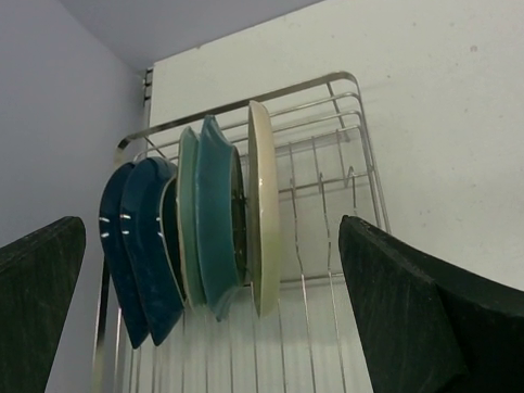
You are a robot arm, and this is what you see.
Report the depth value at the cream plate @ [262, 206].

31.0 centimetres.

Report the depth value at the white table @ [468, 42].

49.3 centimetres.

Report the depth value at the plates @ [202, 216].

33.4 centimetres.

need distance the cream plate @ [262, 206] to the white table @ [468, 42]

36.4 centimetres.

